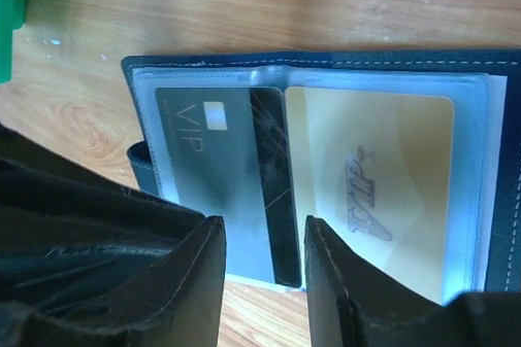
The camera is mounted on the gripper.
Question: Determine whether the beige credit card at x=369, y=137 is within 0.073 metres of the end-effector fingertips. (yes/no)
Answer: Yes.

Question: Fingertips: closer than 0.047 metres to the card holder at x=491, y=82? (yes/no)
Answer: No.

